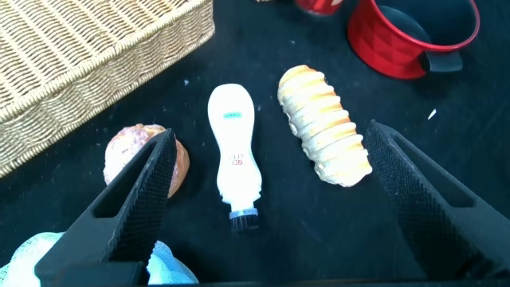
distance from camera to the white brush bottle at column 231, row 111 (millimetres) = 261
the long striped bread roll at column 321, row 123 actual length (millimetres) = 144
width of the long striped bread roll at column 321, row 123 (millimetres) = 58
